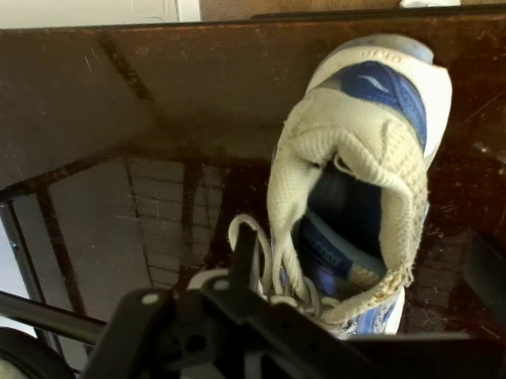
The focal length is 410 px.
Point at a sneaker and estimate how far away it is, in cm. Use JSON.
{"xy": [367, 119], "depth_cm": 16.7}
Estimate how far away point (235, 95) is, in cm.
30.4
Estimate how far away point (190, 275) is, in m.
0.409
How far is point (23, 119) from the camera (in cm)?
40.7
